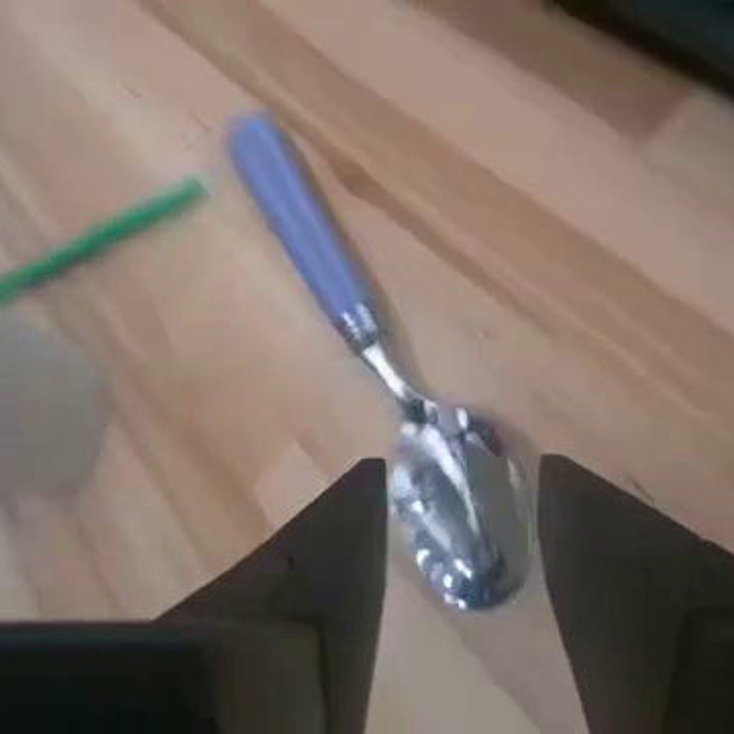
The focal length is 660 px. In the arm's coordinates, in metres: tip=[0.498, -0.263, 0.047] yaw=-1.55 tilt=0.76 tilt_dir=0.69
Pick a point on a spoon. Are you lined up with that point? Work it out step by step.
Spoon: at (441, 500)
Spot straight below the gripper: (558, 492)
Gap right in the picture ≈ -0.025 m
Gap up in the picture ≈ -0.001 m
Picture right, in the arm's axes = (cos(yaw), sin(yaw)) = (cos(-1.55), sin(-1.55)) = (0.021, -1.000)
Picture up, in the arm's axes = (-sin(yaw), cos(yaw)) = (1.000, 0.021)
Move = gap right × picture right + gap up × picture up = -0.025 × (0.021, -1.000) + (-0.001) × (1.000, 0.021) = (-0.002, 0.025) m
Target = tip + move = (0.498, -0.263) + (-0.002, 0.025) = (0.496, -0.238) m
Distance to move = √((-0.002)² + 0.025²) = 0.025 m
Lined up (within 0.02 m)? 0.025 ≥ 0.02, so no
